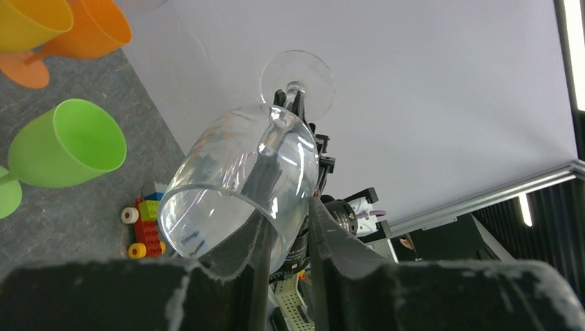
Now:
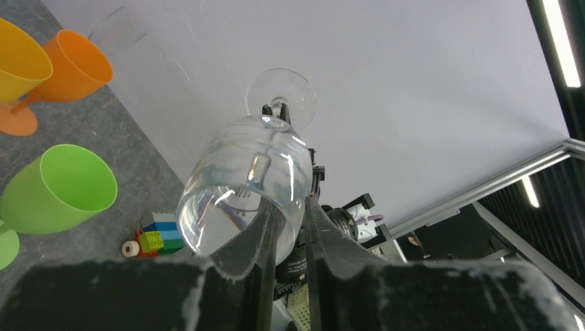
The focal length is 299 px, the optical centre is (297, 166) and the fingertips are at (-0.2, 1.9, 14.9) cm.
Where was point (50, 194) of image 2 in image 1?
[60, 146]
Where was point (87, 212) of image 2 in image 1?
[95, 170]
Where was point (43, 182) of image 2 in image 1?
[55, 134]
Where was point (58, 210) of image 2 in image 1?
[67, 164]
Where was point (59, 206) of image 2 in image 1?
[69, 160]
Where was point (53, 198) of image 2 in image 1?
[63, 152]
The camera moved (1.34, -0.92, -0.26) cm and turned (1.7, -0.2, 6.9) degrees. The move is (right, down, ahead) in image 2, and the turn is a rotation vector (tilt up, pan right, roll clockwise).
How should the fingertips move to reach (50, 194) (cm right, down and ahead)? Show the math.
Same point in image 1: (60, 146)
Lens distortion: small
Without the rotation = (60, 146) rotated by (-1.7, 0.2, -6.9) degrees = (62, 183)
Parallax in x = 62 - 50 = 12 px
Pixels from centre = 62 - 297 = -235 px
Depth = (focal length * move right - pixels from centre * move ahead) / parallax = (299 * 1.34 - (-235) * (-0.26)) / 12 = (400.66 - 61.1) / 12 = 339.56 / 12 = 28.3 cm
Right of the camera ≈ -23.7 cm
Down from the camera ≈ 2.7 cm
Offset = (right, down, depth) - fingertips = (-23.7, 2.7, 28.3) - (-0.2, 1.9, 14.9) = (-23.5, 0.8, 13.4) cm
Is that point where the fingertips would close? no
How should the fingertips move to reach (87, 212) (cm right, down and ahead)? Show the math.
Same point in image 1: (95, 170)
Lens distortion: small
Without the rotation = (95, 170) rotated by (-1.7, 0.2, -6.9) degrees = (99, 203)
Parallax in x = 99 - 87 = 12 px
Pixels from centre = 99 - 297 = -198 px
Depth = (focal length * move right - pixels from centre * move ahead) / parallax = (299 * 1.34 - (-198) * (-0.26)) / 12 = (400.66 - 51.48) / 12 = 349.18 / 12 = 29.1 cm
Right of the camera ≈ -20.7 cm
Down from the camera ≈ 4.5 cm
Offset = (right, down, depth) - fingertips = (-20.7, 4.5, 29.1) - (-0.2, 1.9, 14.9) = (-20.5, 2.6, 14.2) cm
Is that point where the fingertips would close? no
